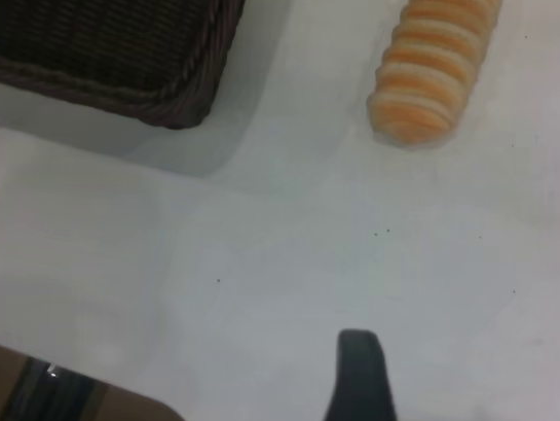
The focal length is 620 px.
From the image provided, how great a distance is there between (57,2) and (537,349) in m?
0.422

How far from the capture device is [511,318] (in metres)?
0.399

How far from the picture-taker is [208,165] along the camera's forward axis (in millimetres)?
452

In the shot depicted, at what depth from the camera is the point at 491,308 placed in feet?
1.319

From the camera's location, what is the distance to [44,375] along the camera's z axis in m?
0.418

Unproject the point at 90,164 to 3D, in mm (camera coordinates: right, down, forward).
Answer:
(-140, -34, 461)

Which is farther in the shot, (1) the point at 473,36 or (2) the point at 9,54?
(2) the point at 9,54

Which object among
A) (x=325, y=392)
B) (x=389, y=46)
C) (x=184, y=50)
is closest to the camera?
(x=325, y=392)

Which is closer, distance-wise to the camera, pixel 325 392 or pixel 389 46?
pixel 325 392

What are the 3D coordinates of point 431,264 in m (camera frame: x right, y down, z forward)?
(0.099, 0.035, 0.414)

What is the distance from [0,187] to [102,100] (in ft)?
0.436

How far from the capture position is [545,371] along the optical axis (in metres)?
0.388

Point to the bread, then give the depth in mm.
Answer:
[438,54], 415 mm

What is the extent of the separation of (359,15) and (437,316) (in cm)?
23.0

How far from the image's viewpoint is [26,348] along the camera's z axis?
423 millimetres

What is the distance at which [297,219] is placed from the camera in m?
0.433

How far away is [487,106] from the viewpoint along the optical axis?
1.460 ft

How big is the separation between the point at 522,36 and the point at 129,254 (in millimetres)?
320
